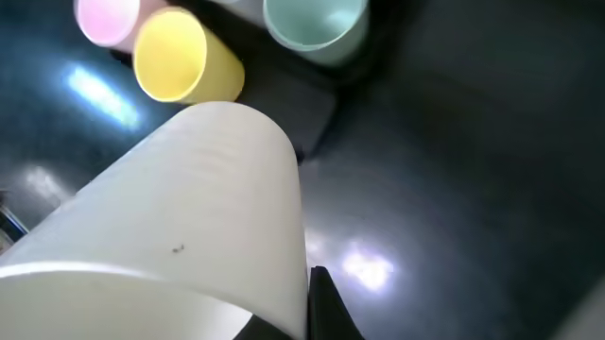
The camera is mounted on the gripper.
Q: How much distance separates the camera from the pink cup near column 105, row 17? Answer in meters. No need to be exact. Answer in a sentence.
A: The distance from the camera to the pink cup near column 105, row 17 is 0.28 m.
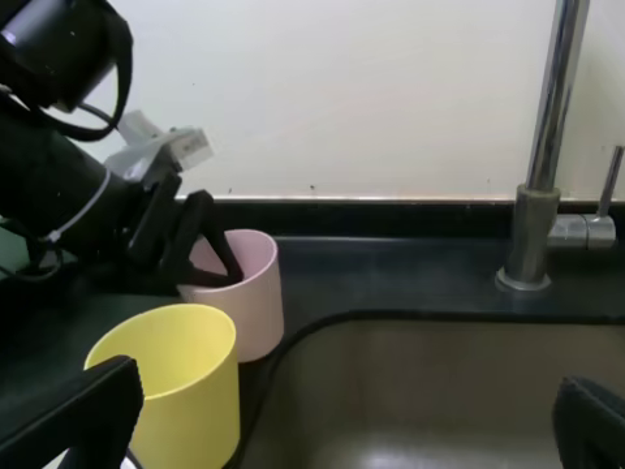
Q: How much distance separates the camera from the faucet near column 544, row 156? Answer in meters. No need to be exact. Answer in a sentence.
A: The distance from the camera to the faucet near column 544, row 156 is 0.35 m.
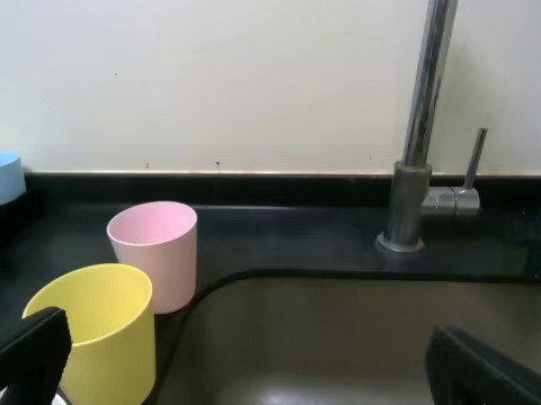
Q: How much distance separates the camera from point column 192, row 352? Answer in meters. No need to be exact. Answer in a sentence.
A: The distance from the camera to point column 192, row 352 is 0.32 m.
